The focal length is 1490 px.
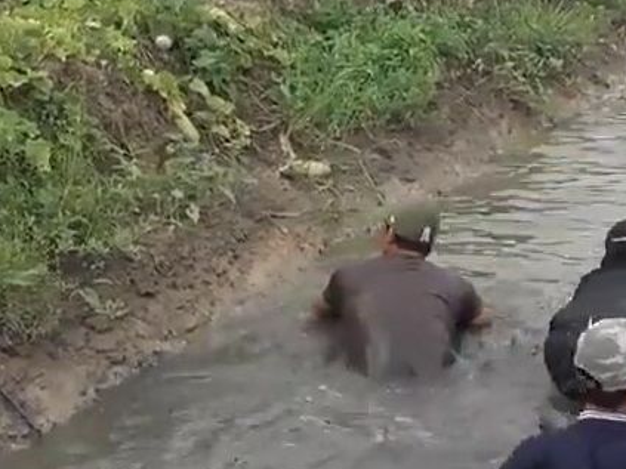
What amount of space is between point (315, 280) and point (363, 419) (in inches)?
67.4

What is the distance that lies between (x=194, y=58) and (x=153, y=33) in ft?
0.97

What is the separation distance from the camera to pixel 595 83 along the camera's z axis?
12317 millimetres

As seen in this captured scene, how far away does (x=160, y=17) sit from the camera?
28.0 feet

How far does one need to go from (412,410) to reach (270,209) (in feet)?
7.37

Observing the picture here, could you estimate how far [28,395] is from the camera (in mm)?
5797

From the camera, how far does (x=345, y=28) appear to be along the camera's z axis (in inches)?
397

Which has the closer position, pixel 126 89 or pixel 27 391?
pixel 27 391

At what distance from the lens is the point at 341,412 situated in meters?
5.91

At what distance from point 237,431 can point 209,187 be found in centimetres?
203

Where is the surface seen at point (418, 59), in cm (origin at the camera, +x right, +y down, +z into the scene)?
(70, -117, 993)

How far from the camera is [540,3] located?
42.5 feet

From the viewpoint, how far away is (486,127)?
33.6 feet

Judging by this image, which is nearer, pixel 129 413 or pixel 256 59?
pixel 129 413

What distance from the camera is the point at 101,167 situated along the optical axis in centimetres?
722

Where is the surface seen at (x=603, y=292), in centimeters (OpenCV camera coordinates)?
(114, 23, 587)

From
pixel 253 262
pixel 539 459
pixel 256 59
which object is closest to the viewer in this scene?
pixel 539 459

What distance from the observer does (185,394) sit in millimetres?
6083

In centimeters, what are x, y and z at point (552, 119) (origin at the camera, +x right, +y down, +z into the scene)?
(180, -87, 1113)

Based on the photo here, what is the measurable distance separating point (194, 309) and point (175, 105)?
5.04ft

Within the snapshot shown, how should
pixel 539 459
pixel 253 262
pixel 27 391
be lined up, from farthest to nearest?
pixel 253 262, pixel 27 391, pixel 539 459

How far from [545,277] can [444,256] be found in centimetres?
59

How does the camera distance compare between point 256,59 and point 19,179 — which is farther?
point 256,59
